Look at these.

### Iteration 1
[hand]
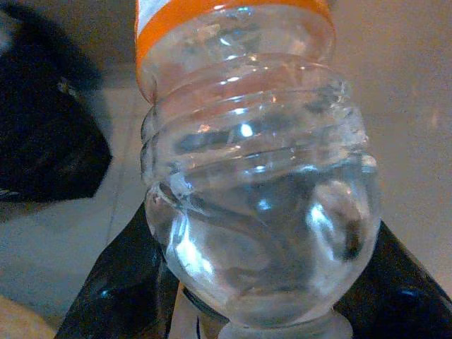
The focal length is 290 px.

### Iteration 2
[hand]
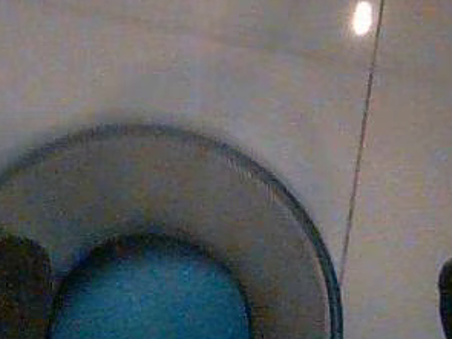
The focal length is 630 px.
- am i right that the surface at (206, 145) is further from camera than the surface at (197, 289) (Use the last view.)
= No.
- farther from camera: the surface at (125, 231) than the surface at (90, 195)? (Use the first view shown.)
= No.
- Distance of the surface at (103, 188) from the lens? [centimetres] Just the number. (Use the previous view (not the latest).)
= 75.8
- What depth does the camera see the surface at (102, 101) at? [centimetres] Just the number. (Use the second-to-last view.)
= 85.5
